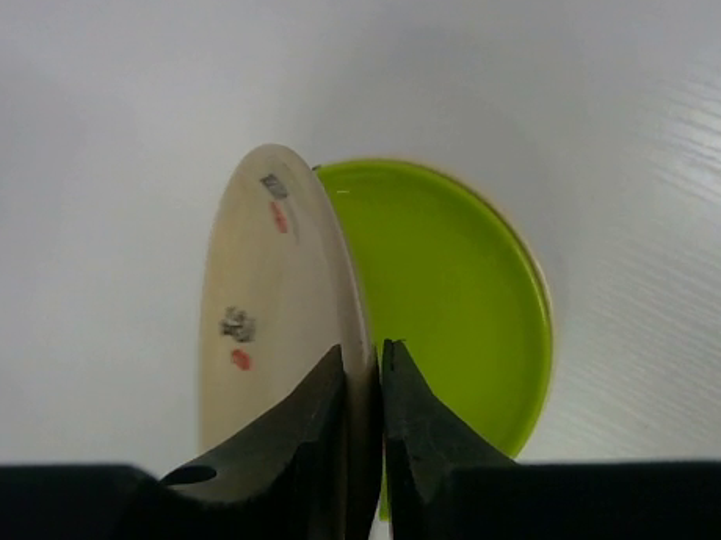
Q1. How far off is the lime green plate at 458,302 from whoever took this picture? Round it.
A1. about 25 centimetres

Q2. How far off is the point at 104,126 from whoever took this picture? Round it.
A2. about 32 centimetres

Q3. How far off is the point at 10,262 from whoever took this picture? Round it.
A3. about 35 centimetres

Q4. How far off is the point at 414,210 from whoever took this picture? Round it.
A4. about 26 centimetres

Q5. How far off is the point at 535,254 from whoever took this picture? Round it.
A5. about 25 centimetres

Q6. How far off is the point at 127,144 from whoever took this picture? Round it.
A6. about 32 centimetres

